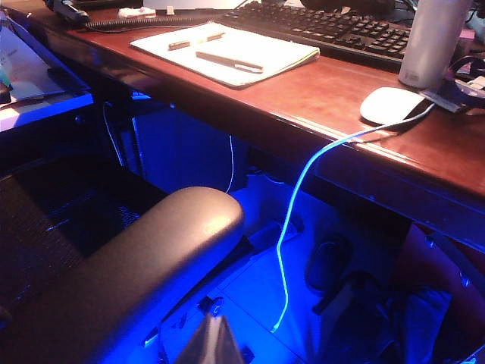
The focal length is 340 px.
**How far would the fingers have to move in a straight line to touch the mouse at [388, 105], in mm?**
423 millimetres

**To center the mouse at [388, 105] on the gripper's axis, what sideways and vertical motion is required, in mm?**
right: 186 millimetres; down: 50 millimetres

